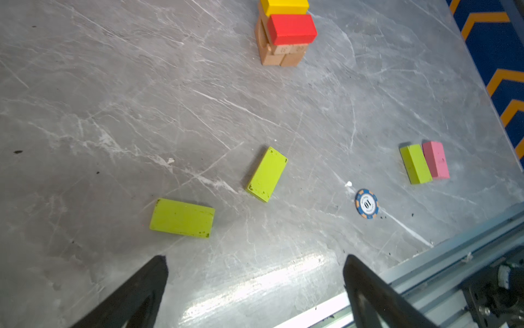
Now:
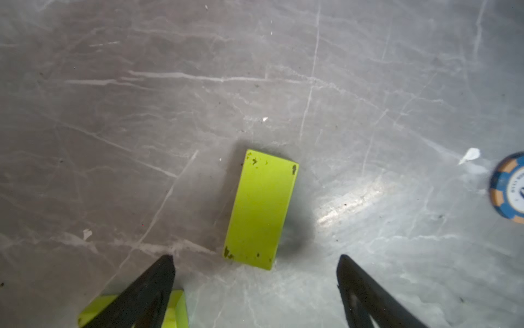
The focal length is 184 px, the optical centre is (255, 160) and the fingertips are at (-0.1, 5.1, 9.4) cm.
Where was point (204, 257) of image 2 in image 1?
[230, 193]
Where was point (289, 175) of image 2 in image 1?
[283, 162]
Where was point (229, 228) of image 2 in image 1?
[254, 176]
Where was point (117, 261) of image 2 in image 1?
[182, 181]
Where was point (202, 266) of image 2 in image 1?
[228, 198]
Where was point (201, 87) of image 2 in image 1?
[252, 117]
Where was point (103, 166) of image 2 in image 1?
[195, 131]
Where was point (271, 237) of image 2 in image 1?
[271, 186]
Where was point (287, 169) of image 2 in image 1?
[283, 159]
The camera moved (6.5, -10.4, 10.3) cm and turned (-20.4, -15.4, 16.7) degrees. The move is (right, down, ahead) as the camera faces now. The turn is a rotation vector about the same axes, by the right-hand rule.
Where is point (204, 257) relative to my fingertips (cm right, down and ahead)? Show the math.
Match in image 1: (230, 193)
Lens distortion: small
With the camera's turn undone = (230, 193) rotated by (20.4, 15.4, -16.7) degrees = (280, 126)
Shift in y = 126 - 257 = -131 px
Pixels from centre = 126 - 160 = -34 px
Depth = (focal length * move down - pixels from centre * move ahead) / shift = (184 * (-10.4) - (-34) * 10.3) / (-131) = (-1913.6 - (-350.2)) / (-131) = -1563.4 / (-131) = 11.9 cm
Right of the camera: about -3.3 cm
Down from the camera: about 5.8 cm
Offset = (right, down, depth) - fingertips = (-3.3, 5.8, 11.9) - (-0.1, 5.1, 9.4) = (-3.2, 0.7, 2.5) cm
Would the fingertips close on that exact spot? no
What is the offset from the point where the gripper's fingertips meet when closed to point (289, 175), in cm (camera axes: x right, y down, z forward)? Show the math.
Match in image 1: (283, 162)
Lens distortion: small
With the camera's turn undone = (283, 162) rotated by (20.4, 15.4, -16.7) degrees = (330, 74)
Shift in y = 74 - 175 = -101 px
Pixels from centre = 74 - 160 = -86 px
Depth = (focal length * move down - pixels from centre * move ahead) / shift = (184 * (-10.4) - (-86) * 10.3) / (-101) = (-1913.6 - (-885.8)) / (-101) = -1027.8 / (-101) = 10.2 cm
Right of the camera = (x - centre x) * depth / focal length = (289 - 255) * 10.2 / 184 = 1.9 cm
Down from the camera = (y - centre y) * depth / focal length = (175 - 160) * 10.2 / 184 = 0.8 cm
Offset = (right, down, depth) - fingertips = (1.9, 0.8, 10.2) - (-0.1, 5.1, 9.4) = (2.0, -4.3, 0.8) cm
Would the fingertips close on that exact spot? no
